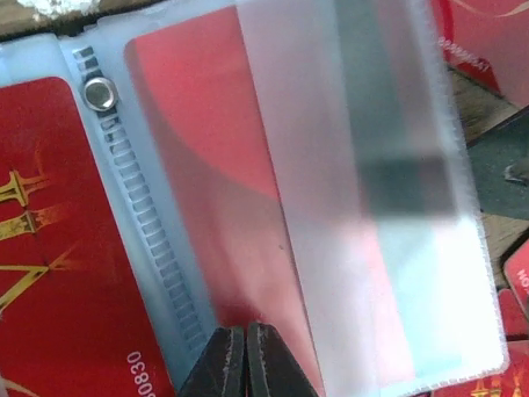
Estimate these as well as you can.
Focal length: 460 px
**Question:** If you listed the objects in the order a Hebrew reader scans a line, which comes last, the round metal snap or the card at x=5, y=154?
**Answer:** the card

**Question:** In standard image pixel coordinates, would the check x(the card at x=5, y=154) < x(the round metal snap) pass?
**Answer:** yes

